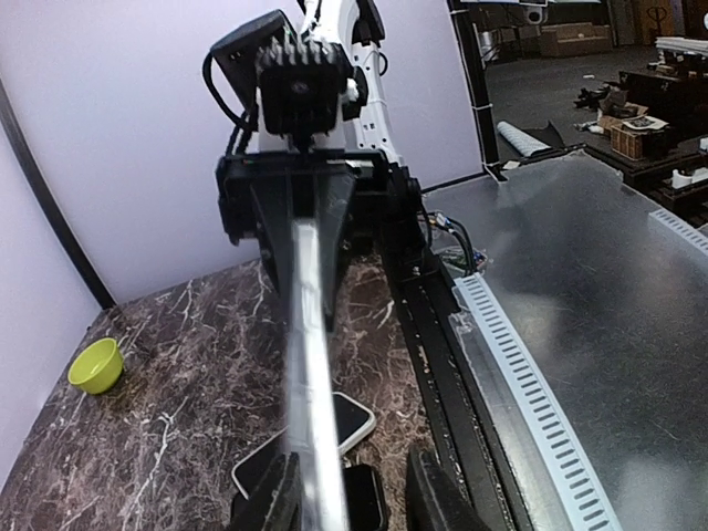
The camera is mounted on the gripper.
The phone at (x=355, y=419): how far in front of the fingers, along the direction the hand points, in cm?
20.5
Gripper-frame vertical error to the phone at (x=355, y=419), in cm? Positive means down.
20.0
